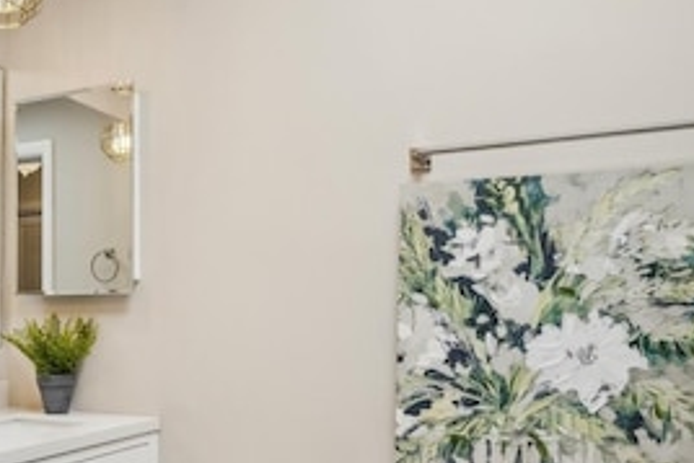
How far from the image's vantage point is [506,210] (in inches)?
66.9

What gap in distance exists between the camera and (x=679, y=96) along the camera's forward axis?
1.65 metres

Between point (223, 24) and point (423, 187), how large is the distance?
0.70 m

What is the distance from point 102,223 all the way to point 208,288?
1.22 ft

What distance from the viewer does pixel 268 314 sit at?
6.15ft

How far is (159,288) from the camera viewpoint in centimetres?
199

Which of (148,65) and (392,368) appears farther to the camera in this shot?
(148,65)

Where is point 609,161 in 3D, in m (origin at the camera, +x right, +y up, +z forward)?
(0.51, 0.13, 1.67)

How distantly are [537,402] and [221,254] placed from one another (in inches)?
32.9

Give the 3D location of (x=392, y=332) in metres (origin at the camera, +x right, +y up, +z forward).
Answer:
(0.10, -0.24, 1.77)

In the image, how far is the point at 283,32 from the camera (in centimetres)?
197

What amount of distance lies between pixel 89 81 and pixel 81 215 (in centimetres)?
39

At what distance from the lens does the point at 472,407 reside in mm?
1663

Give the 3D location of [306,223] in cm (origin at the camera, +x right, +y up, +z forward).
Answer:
(-11, 1, 187)

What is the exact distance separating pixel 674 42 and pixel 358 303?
81 cm

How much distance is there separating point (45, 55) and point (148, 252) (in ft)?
2.34

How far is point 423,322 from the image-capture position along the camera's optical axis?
5.65ft

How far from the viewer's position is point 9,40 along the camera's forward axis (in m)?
2.30

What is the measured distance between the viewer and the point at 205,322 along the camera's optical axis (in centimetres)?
194

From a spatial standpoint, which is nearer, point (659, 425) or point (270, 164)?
point (659, 425)

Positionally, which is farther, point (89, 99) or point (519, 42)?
point (89, 99)
